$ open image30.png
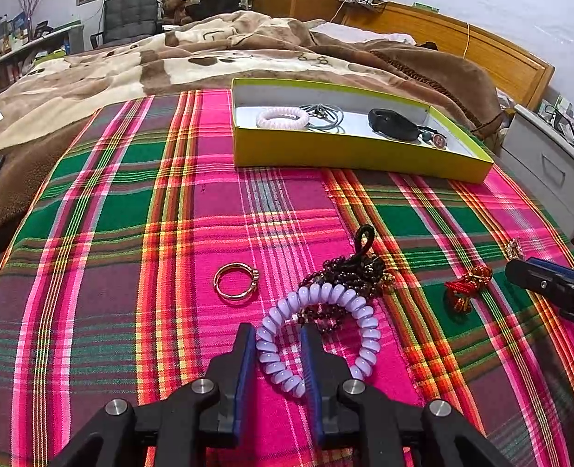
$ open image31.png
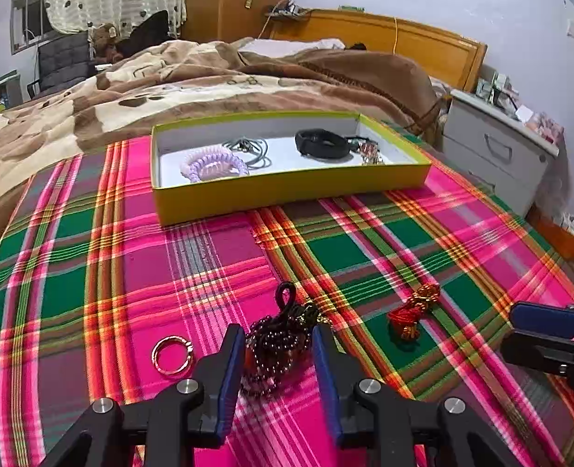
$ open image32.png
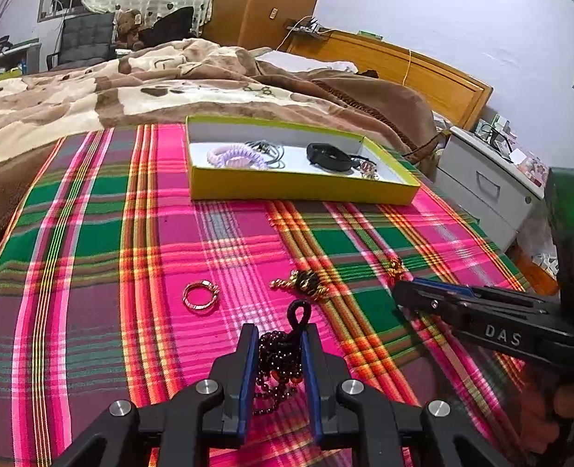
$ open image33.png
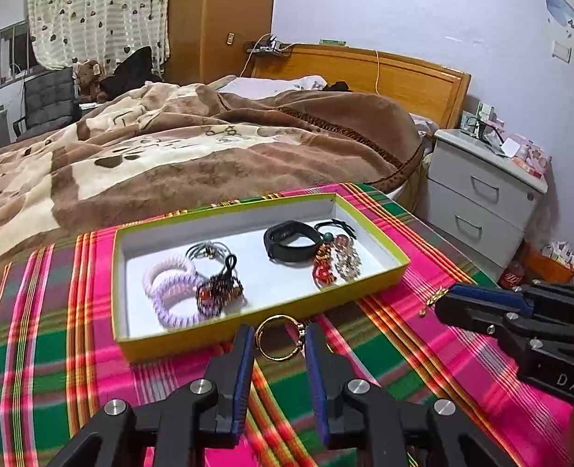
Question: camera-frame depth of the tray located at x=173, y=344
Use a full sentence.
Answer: The camera is separated from the tray located at x=173, y=344 by 189 mm.

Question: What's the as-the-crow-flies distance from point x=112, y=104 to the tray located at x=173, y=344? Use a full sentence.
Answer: The actual distance between point x=112, y=104 and the tray located at x=173, y=344 is close to 1338 mm.

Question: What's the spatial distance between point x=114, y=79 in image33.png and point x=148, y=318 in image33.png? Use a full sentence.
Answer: The distance separating point x=114, y=79 in image33.png and point x=148, y=318 in image33.png is roughly 2310 mm.

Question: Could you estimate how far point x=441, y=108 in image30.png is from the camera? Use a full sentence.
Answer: Along the camera's viewing axis, point x=441, y=108 in image30.png is 686 mm out.

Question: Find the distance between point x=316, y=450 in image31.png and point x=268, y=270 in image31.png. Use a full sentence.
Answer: A string stretched from point x=316, y=450 in image31.png to point x=268, y=270 in image31.png would measure 114 mm.

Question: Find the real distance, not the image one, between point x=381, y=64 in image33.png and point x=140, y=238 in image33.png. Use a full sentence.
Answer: The straight-line distance between point x=381, y=64 in image33.png and point x=140, y=238 in image33.png is 1402 mm.

